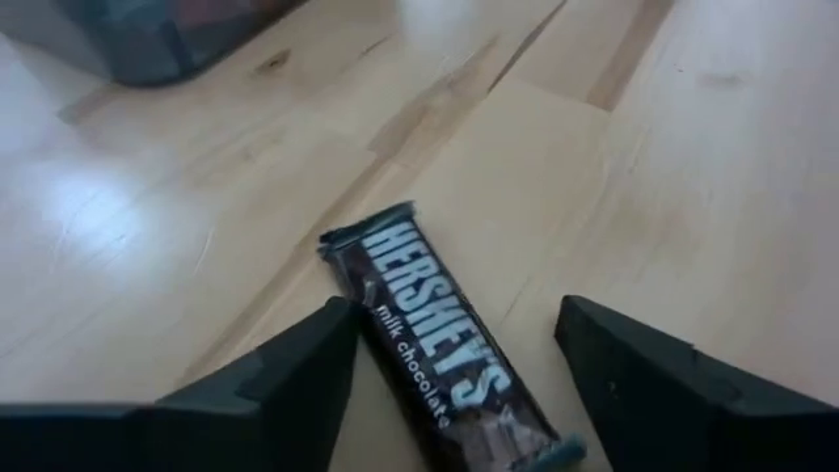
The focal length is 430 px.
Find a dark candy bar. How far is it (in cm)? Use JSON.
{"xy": [485, 432], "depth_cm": 8.0}
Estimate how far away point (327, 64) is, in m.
0.15
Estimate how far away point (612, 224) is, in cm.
11.3
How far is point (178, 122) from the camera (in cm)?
13.6
